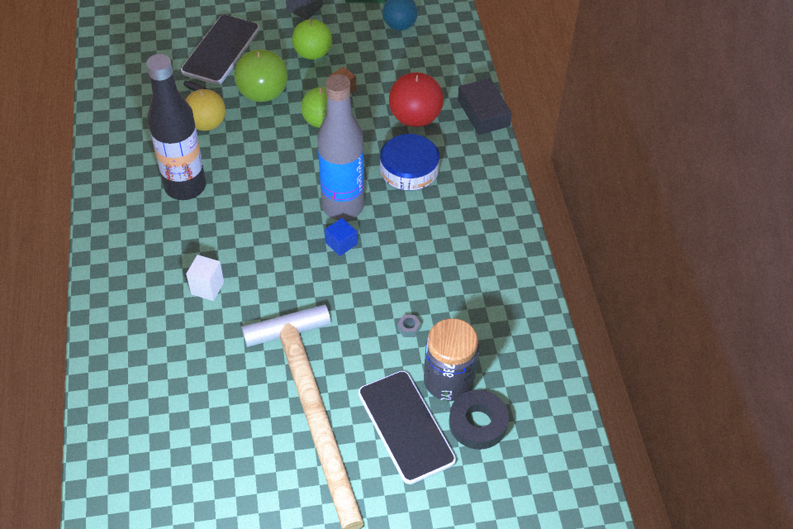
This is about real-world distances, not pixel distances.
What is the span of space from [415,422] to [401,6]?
28.18 inches

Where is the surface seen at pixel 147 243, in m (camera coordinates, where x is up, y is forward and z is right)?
(0.029, 1.477, -0.340)

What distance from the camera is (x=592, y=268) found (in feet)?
8.240

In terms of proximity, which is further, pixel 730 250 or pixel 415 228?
pixel 730 250

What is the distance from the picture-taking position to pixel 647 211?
2096 millimetres

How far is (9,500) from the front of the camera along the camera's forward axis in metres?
2.189

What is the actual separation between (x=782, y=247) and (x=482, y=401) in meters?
0.540

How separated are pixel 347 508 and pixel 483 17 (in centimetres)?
214.3

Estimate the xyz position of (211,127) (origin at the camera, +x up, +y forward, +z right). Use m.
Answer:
(0.200, 1.584, -0.270)

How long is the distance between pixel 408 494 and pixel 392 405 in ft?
0.378

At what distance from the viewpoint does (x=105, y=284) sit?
143.4cm

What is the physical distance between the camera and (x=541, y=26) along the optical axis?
3082 millimetres

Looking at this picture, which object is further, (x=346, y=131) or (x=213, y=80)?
(x=213, y=80)

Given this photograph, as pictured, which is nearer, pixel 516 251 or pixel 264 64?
pixel 516 251

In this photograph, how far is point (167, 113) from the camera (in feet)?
4.595

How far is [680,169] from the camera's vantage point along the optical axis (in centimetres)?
190.1

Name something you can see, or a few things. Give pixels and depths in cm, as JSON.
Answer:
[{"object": "phone", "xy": [220, 50], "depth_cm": 170.1}, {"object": "bottle", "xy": [173, 134], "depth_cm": 142.0}]

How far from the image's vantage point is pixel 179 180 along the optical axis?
1491mm
